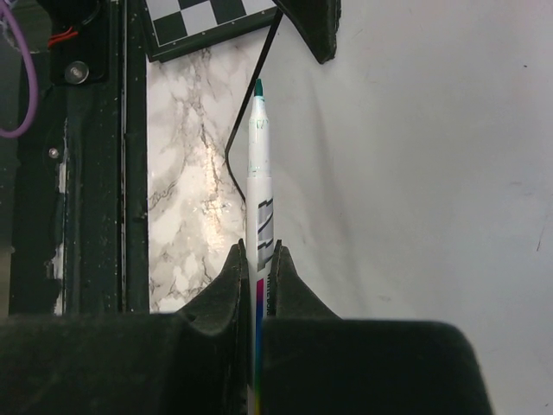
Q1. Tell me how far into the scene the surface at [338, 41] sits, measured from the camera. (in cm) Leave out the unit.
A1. 16.9

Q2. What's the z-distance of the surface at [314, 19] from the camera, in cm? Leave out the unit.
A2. 17.6

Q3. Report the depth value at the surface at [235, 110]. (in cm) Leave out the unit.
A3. 38.8

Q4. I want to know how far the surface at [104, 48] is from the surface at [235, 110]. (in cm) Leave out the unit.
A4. 18.5

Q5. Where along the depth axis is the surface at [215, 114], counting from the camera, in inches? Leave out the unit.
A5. 15.3

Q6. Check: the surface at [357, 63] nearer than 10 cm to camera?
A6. No

